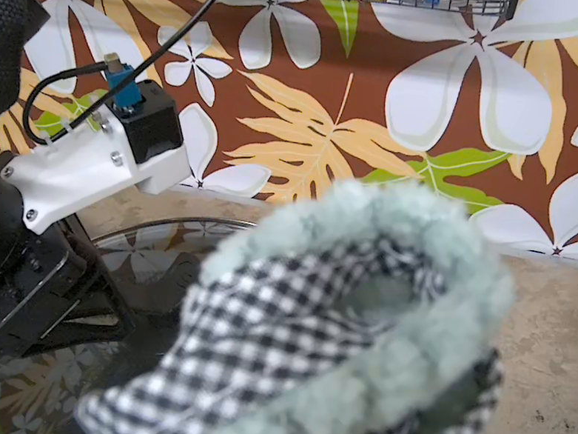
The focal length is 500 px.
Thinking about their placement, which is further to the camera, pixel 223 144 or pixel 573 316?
pixel 223 144

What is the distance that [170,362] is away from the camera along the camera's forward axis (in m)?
0.067

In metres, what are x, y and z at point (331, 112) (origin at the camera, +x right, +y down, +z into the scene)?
(0.056, -0.117, 0.645)

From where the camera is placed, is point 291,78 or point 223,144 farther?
point 223,144

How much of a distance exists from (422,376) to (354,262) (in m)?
0.018

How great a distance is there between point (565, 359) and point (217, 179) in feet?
1.651

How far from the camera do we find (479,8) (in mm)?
423

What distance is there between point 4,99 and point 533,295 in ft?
1.770

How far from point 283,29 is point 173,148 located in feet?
1.213

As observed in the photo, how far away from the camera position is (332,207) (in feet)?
0.239

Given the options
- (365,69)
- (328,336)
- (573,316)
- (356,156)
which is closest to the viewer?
(328,336)

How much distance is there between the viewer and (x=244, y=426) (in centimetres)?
6.2

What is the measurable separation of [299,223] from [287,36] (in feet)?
1.893

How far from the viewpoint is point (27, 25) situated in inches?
8.07

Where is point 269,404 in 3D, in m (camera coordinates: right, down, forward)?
(-0.002, 0.023, 0.063)

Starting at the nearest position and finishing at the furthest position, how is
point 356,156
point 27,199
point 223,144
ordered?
1. point 27,199
2. point 356,156
3. point 223,144

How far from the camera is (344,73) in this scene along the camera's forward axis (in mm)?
616

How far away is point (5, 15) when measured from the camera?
19.2 centimetres

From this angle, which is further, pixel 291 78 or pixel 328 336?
pixel 291 78

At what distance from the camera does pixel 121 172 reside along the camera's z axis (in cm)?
27.2

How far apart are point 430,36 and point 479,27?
0.167 ft

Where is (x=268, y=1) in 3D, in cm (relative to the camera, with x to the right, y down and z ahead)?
(-2.2, -22.3, 60.2)

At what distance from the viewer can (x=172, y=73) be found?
27.15 inches
